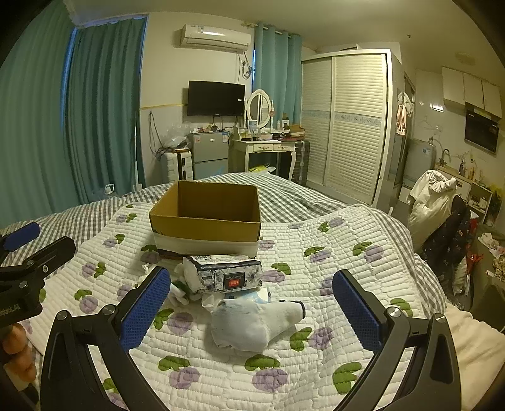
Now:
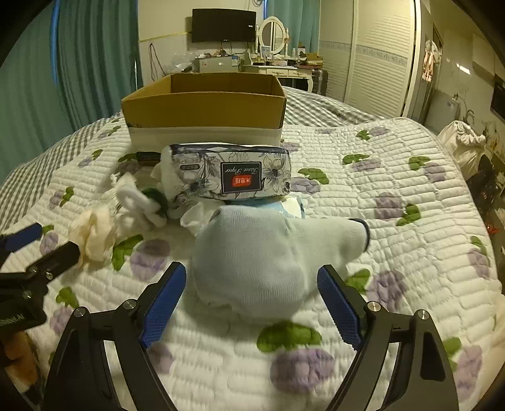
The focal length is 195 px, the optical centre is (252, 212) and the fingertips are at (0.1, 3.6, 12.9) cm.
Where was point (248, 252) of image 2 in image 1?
[239, 322]
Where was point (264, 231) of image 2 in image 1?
[245, 312]
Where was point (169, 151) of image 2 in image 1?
[194, 267]
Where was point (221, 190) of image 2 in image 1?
[223, 288]
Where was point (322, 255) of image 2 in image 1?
[276, 321]
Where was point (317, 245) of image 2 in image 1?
[273, 317]
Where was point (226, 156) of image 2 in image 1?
[225, 271]
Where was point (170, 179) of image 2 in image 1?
[196, 283]
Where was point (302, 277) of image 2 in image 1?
[265, 332]
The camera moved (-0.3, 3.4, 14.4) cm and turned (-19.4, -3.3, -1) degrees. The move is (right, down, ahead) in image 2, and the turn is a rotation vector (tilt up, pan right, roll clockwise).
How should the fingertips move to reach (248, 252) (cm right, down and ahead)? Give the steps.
Same point in image 1: (239, 322)
Lens distortion: too large to triangulate
Depth by eye: about 11.1 cm
Right of the camera = (x - centre x) * depth / focal length = (248 - 252) * 11.1 / 195 = -0.2 cm
Down from the camera = (y - centre y) * depth / focal length = (252 - 212) * 11.1 / 195 = 2.3 cm
From the fingertips = (right, down, depth) - fingertips = (-0.2, 2.3, 11.1) - (0.1, 3.6, 12.9) = (-0.3, -1.3, -1.8) cm
Would the fingertips close on that exact spot? maybe
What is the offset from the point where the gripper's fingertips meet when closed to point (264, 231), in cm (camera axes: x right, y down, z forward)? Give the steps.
Same point in image 1: (245, 312)
Lens distortion: small
Without the rotation = (245, 312) rotated by (19.4, 3.3, 1) degrees = (255, 238)
Parallax in x = 255 - 264 = -9 px, too small to triangulate
Depth by eye: about 11.7 cm
Right of the camera = (x - centre x) * depth / focal length = (264 - 252) * 11.7 / 195 = 0.7 cm
Down from the camera = (y - centre y) * depth / focal length = (231 - 212) * 11.7 / 195 = 1.1 cm
From the fingertips = (right, down, depth) - fingertips = (0.7, 1.1, 11.7) - (0.1, 3.6, 12.9) = (0.6, -2.5, -1.2) cm
Would the fingertips close on that exact spot? no
